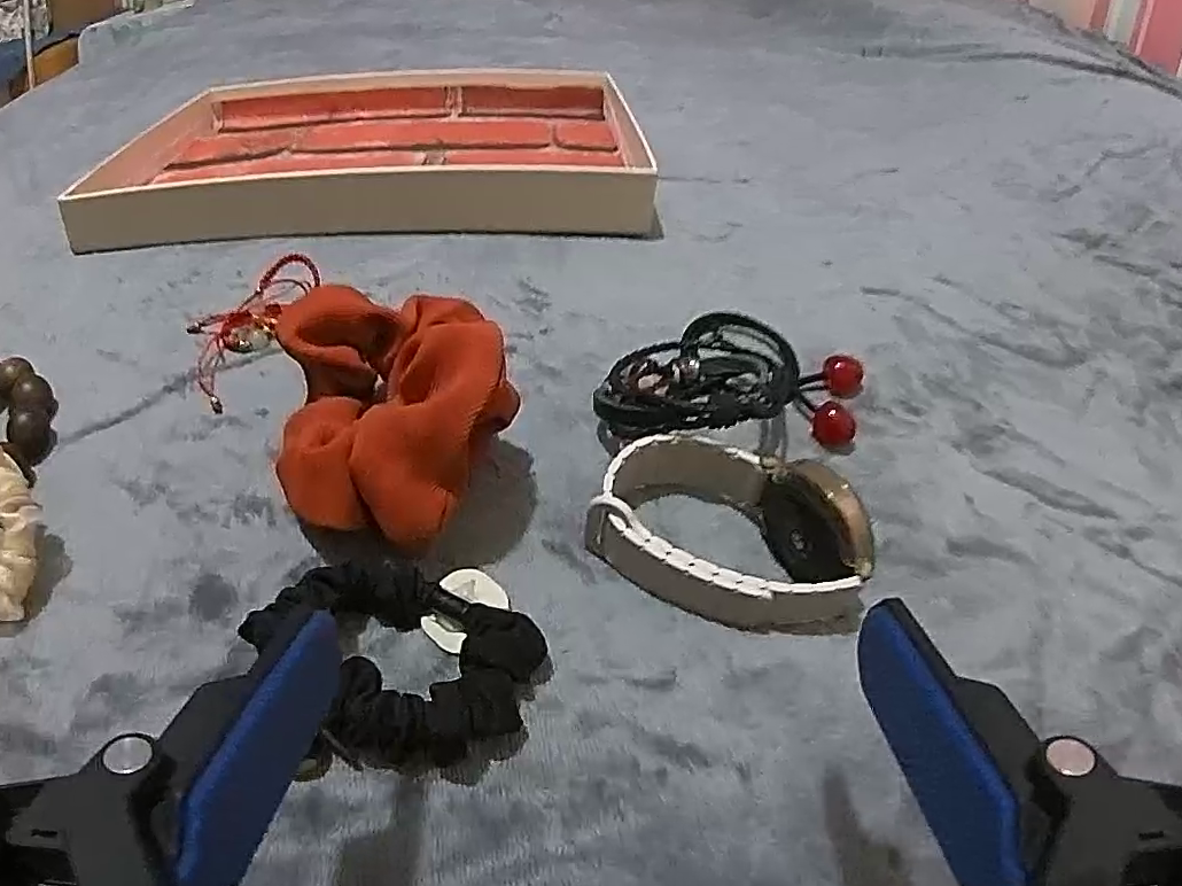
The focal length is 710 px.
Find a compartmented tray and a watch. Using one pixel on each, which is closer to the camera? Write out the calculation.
Compartmented tray: pixel (444, 148), depth ≈ 44.2 cm
Watch: pixel (814, 521), depth ≈ 19.5 cm
Compare the depths: 19.5 < 44.2
Closer: watch
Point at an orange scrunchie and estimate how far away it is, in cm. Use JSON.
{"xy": [367, 453], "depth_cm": 17.1}
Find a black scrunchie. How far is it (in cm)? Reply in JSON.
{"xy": [394, 729], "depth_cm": 13.8}
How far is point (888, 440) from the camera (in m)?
0.25
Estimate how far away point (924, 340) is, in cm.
30.1
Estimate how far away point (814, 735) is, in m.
0.16
